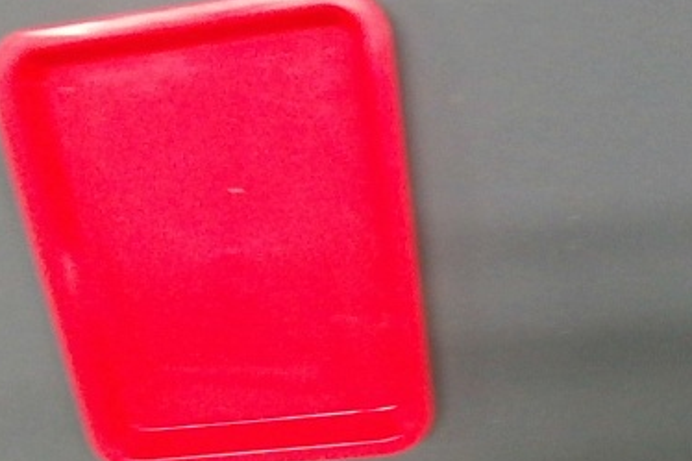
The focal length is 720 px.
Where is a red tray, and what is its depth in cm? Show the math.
Location: (208, 163)
Endpoints: (39, 267), (410, 210)
Span in the image = √((410 − 39)² + (267 − 210)²) = 375 px
Real span ≈ 27.0 cm
Distance = focal length × real span ÷ span in the image = 720 × 27.0 ÷ 375 = 51.8 cm
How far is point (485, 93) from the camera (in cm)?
47.9
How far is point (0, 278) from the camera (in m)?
0.55
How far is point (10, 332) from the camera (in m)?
0.56
